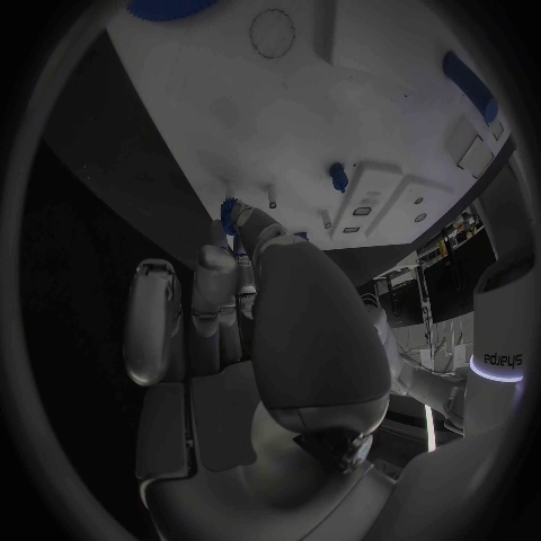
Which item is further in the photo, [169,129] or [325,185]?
[325,185]

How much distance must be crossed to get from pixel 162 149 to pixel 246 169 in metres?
0.07

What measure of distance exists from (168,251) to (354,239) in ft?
1.04

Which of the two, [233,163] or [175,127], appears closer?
[175,127]

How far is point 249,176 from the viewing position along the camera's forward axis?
4.90 inches

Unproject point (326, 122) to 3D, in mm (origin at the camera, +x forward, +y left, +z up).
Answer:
(83, -42, 84)

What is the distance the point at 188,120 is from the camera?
75mm

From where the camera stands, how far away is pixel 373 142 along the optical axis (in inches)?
3.55

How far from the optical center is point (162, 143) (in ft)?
0.28

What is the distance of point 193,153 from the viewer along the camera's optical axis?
0.319ft

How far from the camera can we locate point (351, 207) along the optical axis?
0.505 feet

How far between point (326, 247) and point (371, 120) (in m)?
0.19

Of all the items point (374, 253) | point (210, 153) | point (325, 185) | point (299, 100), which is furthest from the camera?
point (374, 253)

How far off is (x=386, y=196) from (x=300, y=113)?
5.08 inches

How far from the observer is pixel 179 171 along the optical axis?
110 mm

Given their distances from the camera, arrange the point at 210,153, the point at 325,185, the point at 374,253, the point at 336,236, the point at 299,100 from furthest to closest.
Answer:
the point at 374,253
the point at 336,236
the point at 325,185
the point at 210,153
the point at 299,100

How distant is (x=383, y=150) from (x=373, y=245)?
0.634 ft

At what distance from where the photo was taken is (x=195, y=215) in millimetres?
165

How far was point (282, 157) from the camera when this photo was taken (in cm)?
11.0

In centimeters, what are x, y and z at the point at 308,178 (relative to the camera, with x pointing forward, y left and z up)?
(13.0, -3.9, 6.9)

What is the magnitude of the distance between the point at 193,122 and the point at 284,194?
9.9 centimetres

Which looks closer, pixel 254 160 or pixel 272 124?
pixel 272 124

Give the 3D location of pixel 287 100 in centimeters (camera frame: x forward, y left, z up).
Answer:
(7.3, -1.3, 8.6)
